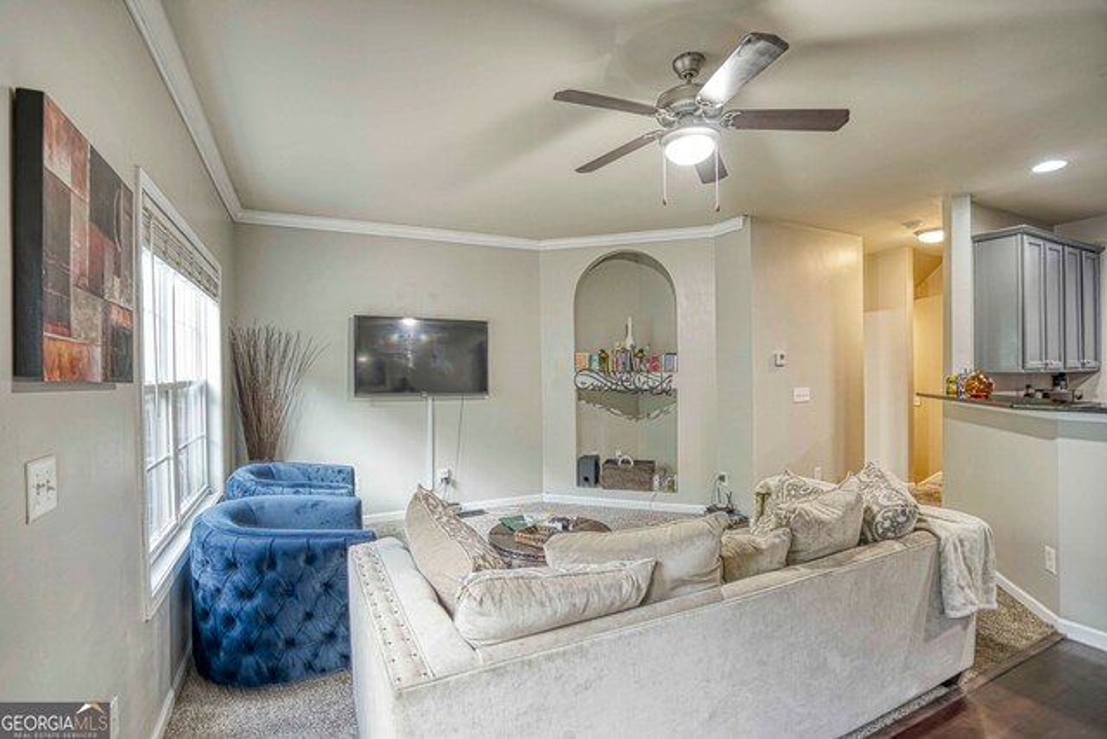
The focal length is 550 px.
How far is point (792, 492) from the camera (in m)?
2.488
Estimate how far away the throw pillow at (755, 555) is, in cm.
180.5
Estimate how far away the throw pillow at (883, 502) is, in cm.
208.0
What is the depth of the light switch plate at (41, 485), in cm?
116.5
